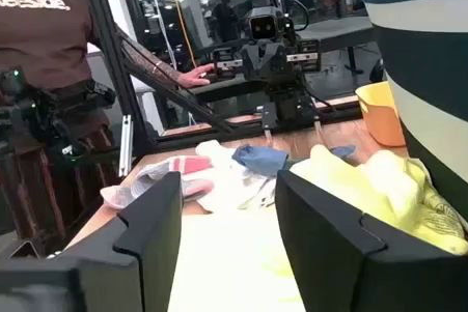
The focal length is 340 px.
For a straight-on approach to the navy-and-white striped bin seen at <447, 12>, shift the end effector 13.4 centimetres right and 4.9 centimetres up.
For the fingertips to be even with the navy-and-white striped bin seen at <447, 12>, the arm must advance 11.3 centimetres.
